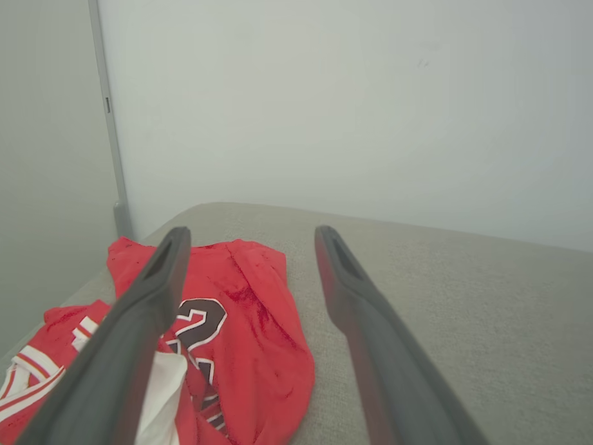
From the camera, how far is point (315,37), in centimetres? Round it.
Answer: 61
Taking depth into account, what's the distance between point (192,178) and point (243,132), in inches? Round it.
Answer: 7
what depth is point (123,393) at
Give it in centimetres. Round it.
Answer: 6
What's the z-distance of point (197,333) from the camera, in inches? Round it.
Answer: 10
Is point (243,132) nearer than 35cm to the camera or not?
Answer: no
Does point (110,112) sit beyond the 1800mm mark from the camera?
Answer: no
